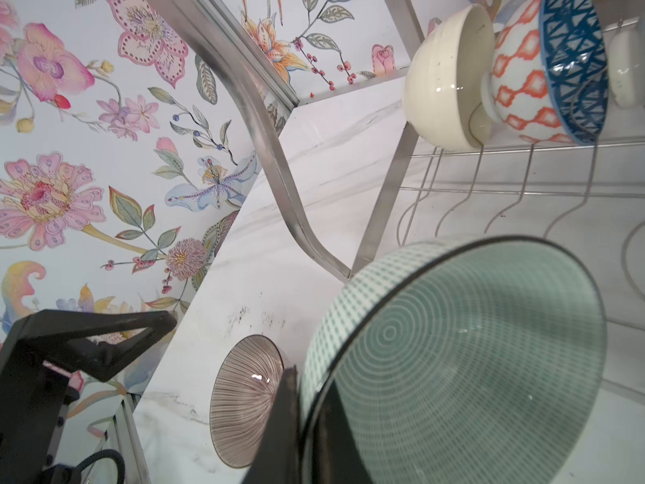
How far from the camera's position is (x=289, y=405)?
75 millimetres

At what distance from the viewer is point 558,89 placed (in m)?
0.181

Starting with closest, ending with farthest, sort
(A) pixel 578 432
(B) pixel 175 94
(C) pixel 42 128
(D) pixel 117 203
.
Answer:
(A) pixel 578 432
(C) pixel 42 128
(D) pixel 117 203
(B) pixel 175 94

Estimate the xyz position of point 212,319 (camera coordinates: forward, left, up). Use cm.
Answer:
(48.4, 20.2, -13.1)

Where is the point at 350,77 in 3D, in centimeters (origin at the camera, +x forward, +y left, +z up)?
(56.8, -5.7, 32.9)

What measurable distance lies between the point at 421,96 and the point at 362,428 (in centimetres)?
23.5

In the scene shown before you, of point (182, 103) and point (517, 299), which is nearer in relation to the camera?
point (517, 299)

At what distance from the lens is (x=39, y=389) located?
158 mm

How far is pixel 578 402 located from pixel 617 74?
0.202m

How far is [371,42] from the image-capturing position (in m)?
0.479

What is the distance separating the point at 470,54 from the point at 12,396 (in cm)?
37.3

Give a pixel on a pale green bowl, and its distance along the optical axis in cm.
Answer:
(471, 360), 13.2 cm

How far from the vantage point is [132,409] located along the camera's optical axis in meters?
0.519

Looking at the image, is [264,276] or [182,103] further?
[182,103]

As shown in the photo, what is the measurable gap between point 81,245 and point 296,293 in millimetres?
411

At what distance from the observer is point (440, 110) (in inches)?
9.02

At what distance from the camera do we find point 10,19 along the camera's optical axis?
0.350m

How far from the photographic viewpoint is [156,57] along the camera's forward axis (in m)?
0.487
